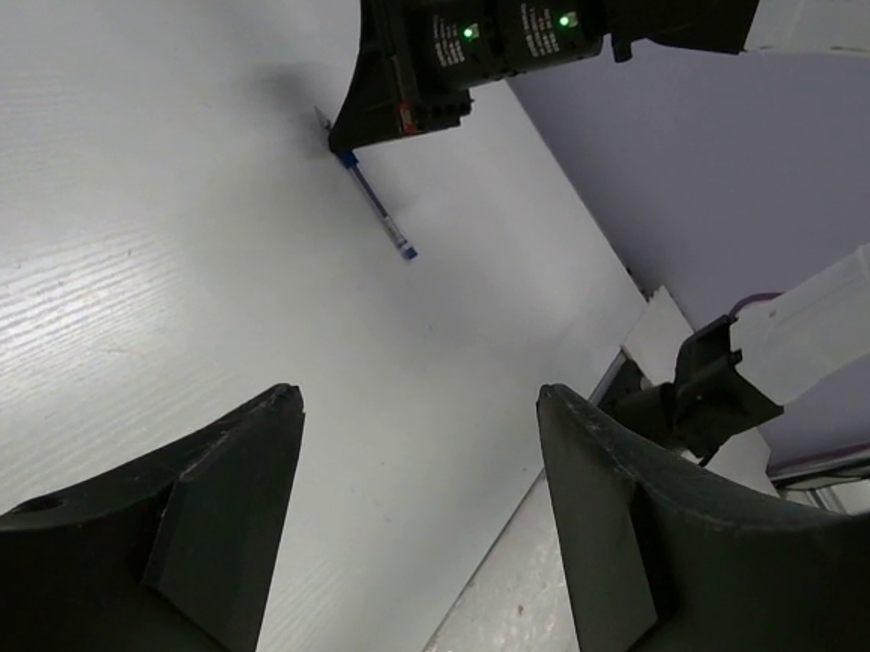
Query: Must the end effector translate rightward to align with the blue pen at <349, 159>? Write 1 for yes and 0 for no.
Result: 0
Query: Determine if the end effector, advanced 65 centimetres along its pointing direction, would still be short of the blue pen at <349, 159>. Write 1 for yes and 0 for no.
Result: 0
